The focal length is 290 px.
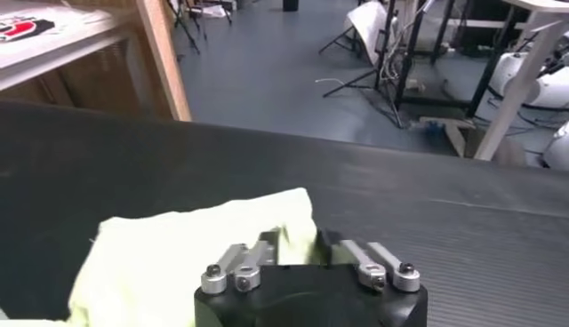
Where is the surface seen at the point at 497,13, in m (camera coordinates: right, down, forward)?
(2.084, -1.525, 2.855)

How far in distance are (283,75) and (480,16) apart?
228.7 cm

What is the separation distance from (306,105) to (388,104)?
526mm

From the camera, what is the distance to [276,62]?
231.3cm

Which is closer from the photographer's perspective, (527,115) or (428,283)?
(428,283)

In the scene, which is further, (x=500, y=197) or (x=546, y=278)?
(x=500, y=197)

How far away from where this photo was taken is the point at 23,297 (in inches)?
6.82

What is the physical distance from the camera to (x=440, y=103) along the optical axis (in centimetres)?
180.1

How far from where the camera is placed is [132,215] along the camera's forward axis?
0.217 metres

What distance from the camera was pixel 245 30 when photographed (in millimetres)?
2865

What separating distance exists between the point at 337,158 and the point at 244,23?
10.420ft

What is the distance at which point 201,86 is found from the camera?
202.9cm

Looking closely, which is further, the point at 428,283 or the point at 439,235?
the point at 439,235

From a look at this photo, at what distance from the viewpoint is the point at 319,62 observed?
2313mm

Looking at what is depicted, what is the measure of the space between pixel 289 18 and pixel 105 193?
3355mm

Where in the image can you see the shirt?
(196, 240)

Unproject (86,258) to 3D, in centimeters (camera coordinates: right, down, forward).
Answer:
(-13.2, 5.9, 19.2)

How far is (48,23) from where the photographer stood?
2.087 ft
